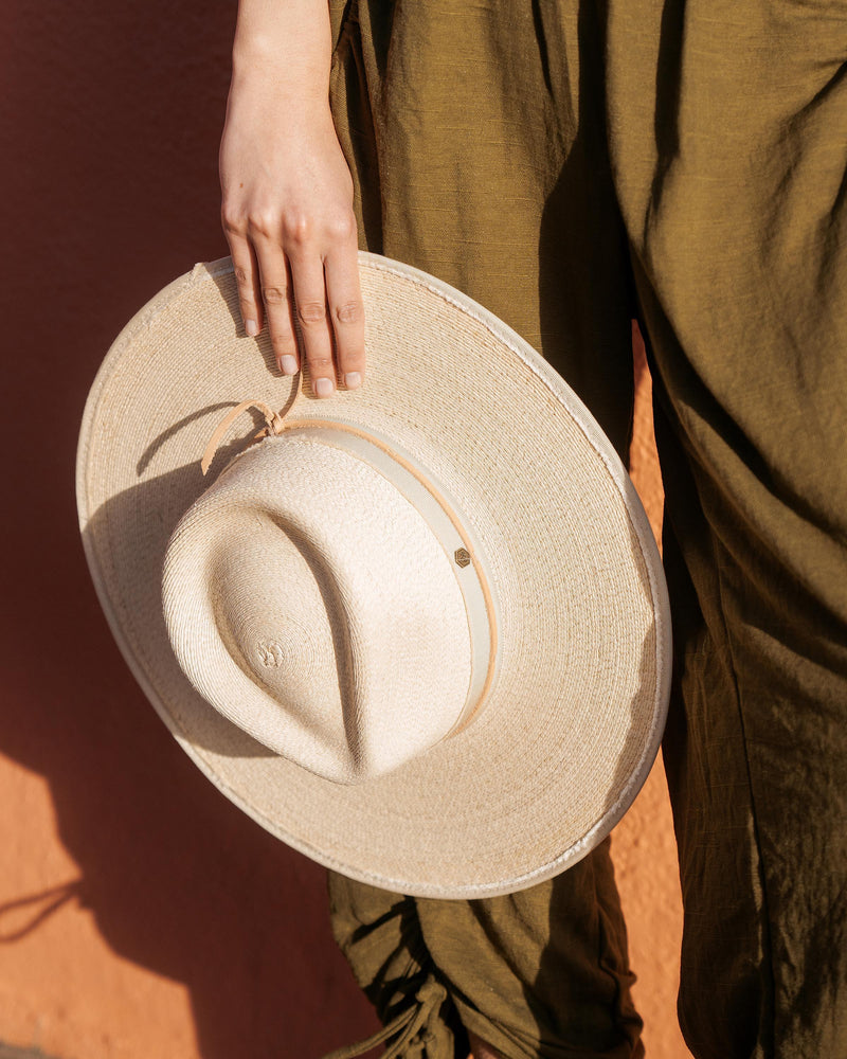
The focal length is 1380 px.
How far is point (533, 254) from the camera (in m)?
0.72
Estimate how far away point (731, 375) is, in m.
0.63
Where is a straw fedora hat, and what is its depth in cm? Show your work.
Pixel: (379, 587)
Endpoints: (136, 317), (607, 830)
Span in the image = sqrt((607 - 136)^2 + (830 - 317)^2) = 696 px
True span ≈ 36.0 cm
Depth = focal length * true span / span in the image = 1380 * 36.0 / 696 = 71.4 cm
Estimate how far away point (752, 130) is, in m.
0.64
